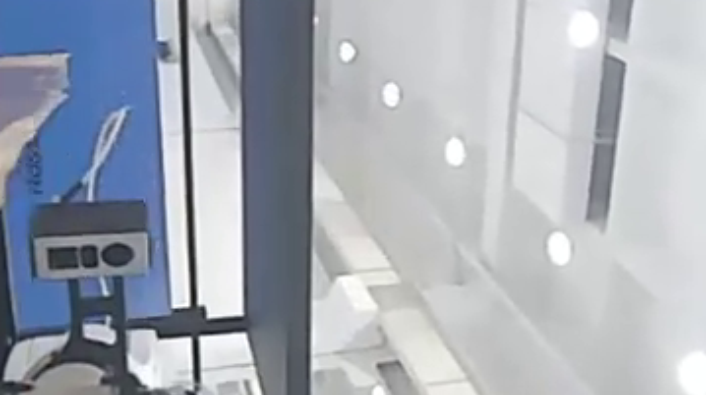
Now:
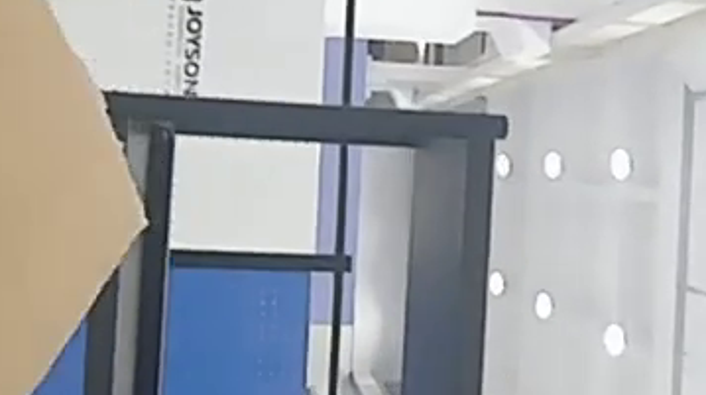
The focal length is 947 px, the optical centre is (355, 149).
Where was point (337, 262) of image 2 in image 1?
out of view
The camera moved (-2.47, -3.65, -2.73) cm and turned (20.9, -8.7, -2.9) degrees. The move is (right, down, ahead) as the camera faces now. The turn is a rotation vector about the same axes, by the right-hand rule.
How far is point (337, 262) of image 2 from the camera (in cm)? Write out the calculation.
Same point in image 1: out of view, so can't triangulate
Depth: about 307.9 cm
